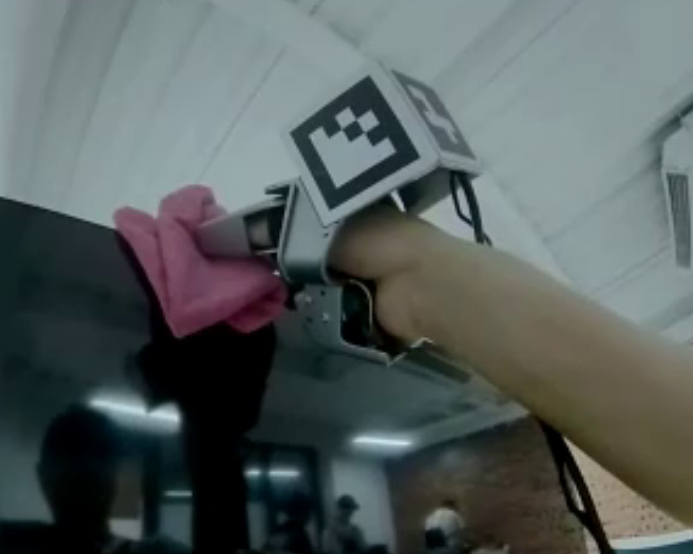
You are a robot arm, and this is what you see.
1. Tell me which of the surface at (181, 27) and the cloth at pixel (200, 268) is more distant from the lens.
The surface at (181, 27).
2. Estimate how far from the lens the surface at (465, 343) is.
It's 20.0 cm away.
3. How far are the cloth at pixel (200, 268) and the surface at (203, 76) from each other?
It's about 127.7 cm.
